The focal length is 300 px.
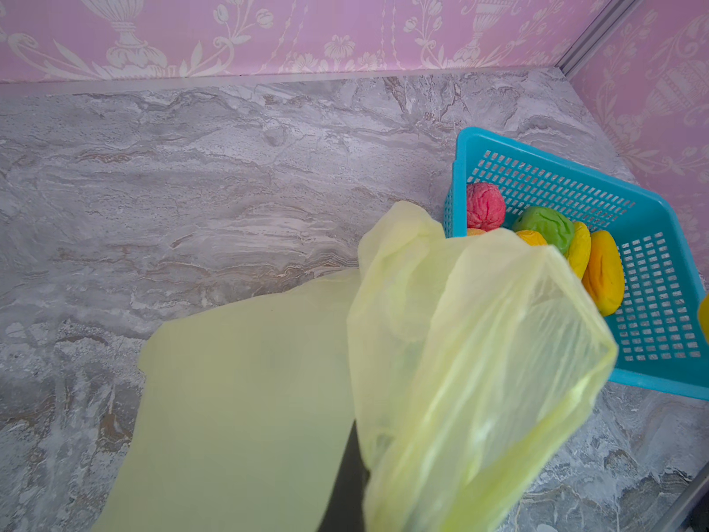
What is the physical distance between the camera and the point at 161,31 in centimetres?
38.1

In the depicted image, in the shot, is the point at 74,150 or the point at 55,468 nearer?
the point at 55,468

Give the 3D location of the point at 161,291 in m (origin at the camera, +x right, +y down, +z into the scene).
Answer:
(-0.198, 0.024, 0.321)

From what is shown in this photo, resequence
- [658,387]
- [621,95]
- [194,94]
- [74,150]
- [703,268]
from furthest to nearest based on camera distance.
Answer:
1. [621,95]
2. [703,268]
3. [194,94]
4. [74,150]
5. [658,387]

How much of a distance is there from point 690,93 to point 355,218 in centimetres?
70.7

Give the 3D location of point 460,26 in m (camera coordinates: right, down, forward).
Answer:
(0.189, -0.397, 0.513)

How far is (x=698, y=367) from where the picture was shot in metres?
0.339

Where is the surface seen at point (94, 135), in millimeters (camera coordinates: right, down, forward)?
(-301, -142, 363)

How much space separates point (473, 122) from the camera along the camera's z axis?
53.0 cm

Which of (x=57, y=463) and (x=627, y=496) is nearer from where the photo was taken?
(x=57, y=463)

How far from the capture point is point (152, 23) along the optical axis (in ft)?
1.222

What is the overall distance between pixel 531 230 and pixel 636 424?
0.289 metres

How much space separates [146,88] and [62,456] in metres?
0.389

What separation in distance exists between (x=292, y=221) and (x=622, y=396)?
509mm

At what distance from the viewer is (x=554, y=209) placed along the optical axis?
437 millimetres

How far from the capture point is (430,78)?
543 millimetres

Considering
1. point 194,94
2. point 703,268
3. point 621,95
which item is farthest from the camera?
point 621,95

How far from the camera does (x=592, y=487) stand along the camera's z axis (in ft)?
1.145

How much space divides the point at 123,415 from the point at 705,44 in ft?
3.306

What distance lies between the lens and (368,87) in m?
0.496

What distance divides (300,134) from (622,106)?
2.387 feet

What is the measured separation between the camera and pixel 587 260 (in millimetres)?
409

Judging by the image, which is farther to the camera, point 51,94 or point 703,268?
point 703,268
